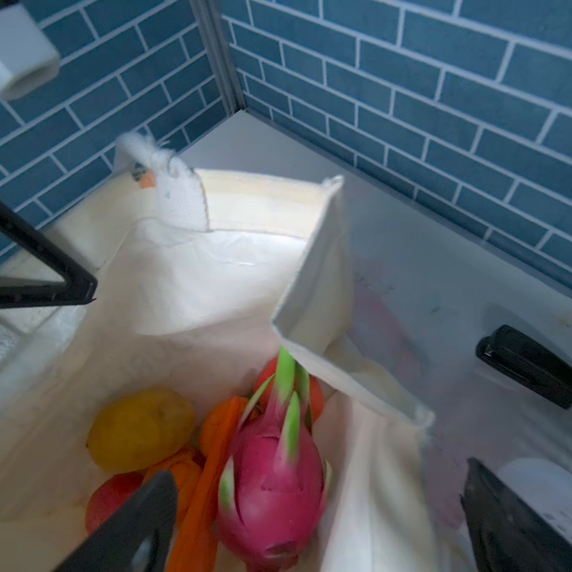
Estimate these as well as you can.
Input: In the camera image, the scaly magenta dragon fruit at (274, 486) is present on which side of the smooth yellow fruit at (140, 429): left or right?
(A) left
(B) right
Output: B
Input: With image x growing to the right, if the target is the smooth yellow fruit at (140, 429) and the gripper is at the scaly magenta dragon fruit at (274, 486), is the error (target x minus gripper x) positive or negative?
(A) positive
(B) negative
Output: B
